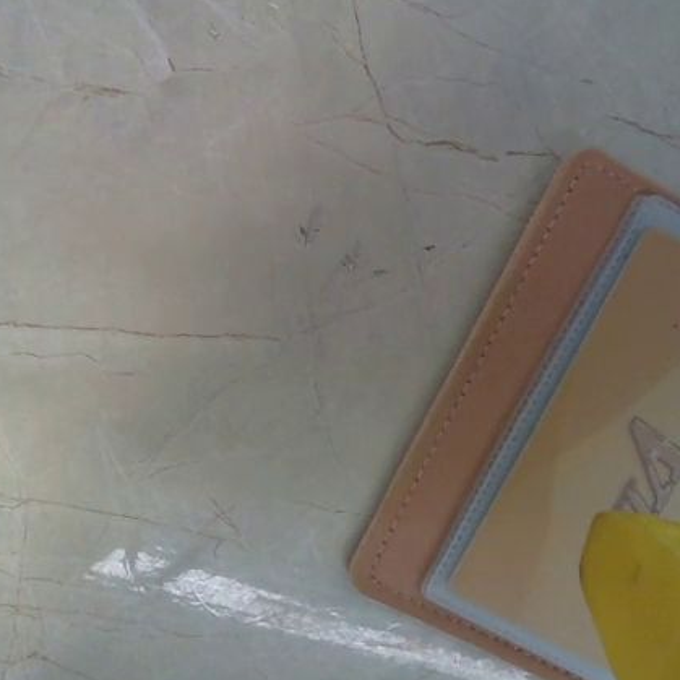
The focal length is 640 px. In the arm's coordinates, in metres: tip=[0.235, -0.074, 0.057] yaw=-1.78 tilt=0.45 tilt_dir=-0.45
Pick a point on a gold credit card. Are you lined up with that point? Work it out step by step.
Gold credit card: at (662, 422)
Going straight down, the gripper lands at: (239, 470)
Gap right in the image ≈ 0.089 m
Gap up in the image ≈ 0.010 m
Image right, in the arm's axes = (cos(yaw), sin(yaw)) = (cos(-1.78), sin(-1.78)) = (-0.208, -0.978)
Image up, in the arm's axes = (-sin(yaw), cos(yaw)) = (0.978, -0.208)
Move = gap right * image right + gap up * image up = 0.089 * (-0.208, -0.978) + 0.010 * (0.978, -0.208) = (-0.009, -0.089) m
New position = tip + move = (0.235, -0.074) + (-0.009, -0.089) = (0.226, -0.163) m
Length of the move = sqrt((-0.009)^2 + (-0.089)^2) = 0.089 m
Lined up (within 0.02 m)? 0.089 >= 0.02, so no
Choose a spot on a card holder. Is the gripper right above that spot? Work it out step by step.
Card holder: at (598, 208)
Going straight down, the gripper lands at: (239, 470)
Gap right in the image ≈ 0.076 m
Gap up in the image ≈ 0.055 m
Image right, in the arm's axes = (cos(yaw), sin(yaw)) = (cos(-1.78), sin(-1.78)) = (-0.208, -0.978)
Image up, in the arm's axes = (-sin(yaw), cos(yaw)) = (0.978, -0.208)
Move = gap right * image right + gap up * image up = 0.076 * (-0.208, -0.978) + 0.055 * (0.978, -0.208) = (0.038, -0.086) m
New position = tip + move = (0.235, -0.074) + (0.038, -0.086) = (0.273, -0.160) m
Length of the move = sqrt(0.038^2 + (-0.086)^2) = 0.094 m
Lined up (within 0.02 m)? 0.094 >= 0.02, so no
